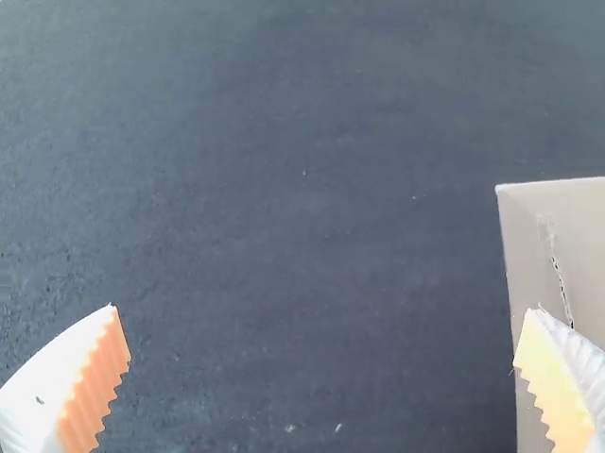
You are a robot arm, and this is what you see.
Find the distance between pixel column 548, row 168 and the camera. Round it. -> 36 cm.
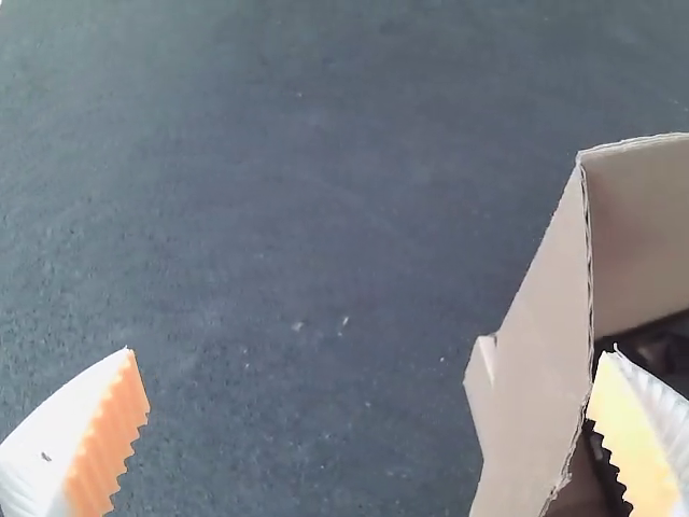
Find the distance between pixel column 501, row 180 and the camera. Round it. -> 35 cm.
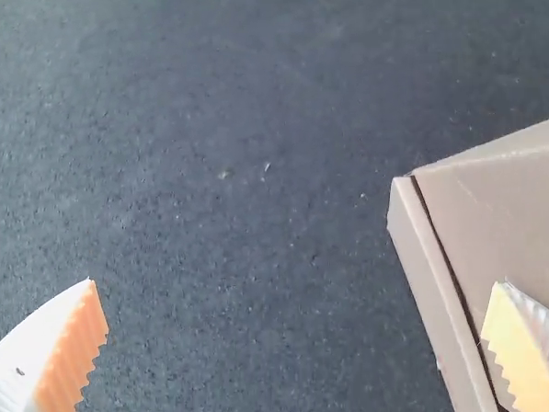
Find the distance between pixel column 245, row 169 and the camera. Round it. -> 29 cm.
